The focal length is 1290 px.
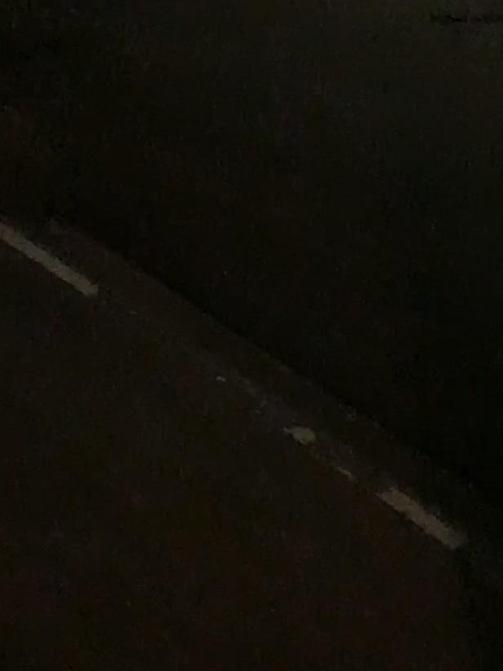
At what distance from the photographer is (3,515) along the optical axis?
2320 mm

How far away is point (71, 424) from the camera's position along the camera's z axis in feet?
8.49

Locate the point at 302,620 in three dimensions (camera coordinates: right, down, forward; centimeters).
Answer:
(8, 46, 221)

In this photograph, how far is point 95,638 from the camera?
2.10 metres

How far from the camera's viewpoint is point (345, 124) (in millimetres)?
4788

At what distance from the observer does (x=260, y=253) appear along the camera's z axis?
3775 mm

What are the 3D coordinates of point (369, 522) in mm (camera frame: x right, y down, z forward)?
(219, 342, 2463)

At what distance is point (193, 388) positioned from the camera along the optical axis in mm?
2775

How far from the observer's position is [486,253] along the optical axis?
158 inches

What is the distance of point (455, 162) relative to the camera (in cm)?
464

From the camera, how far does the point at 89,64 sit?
4889 mm
